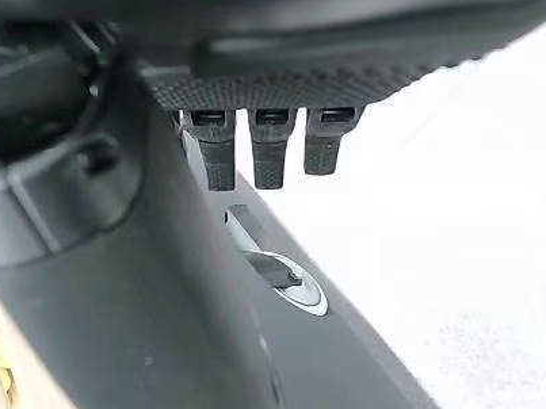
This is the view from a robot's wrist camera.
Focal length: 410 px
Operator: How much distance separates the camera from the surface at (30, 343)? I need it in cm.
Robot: It's 6.3 cm away.
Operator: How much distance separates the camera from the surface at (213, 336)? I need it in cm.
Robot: It's 7.3 cm away.
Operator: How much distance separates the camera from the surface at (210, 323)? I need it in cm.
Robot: It's 7.2 cm away.
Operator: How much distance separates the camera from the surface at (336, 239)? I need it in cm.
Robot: It's 68.6 cm away.
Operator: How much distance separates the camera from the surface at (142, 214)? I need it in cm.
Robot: It's 6.0 cm away.
